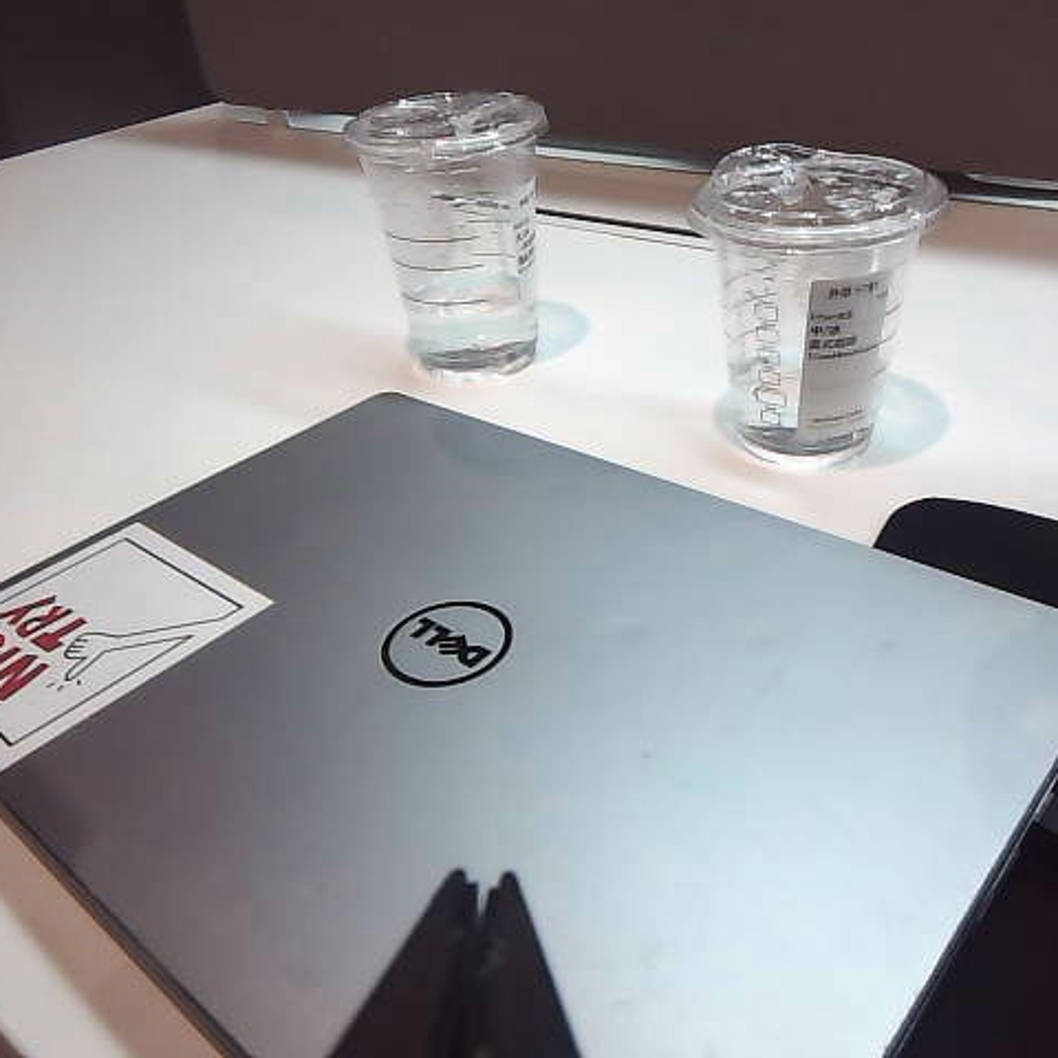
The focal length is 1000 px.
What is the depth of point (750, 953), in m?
0.211
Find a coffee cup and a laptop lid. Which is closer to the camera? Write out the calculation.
Coffee cup: pixel (452, 230), depth ~ 46.3 cm
Laptop lid: pixel (591, 752), depth ~ 26.2 cm
Comparison: 26.2 < 46.3
Closer: laptop lid
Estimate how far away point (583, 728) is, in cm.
26.9
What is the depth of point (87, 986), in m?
0.241
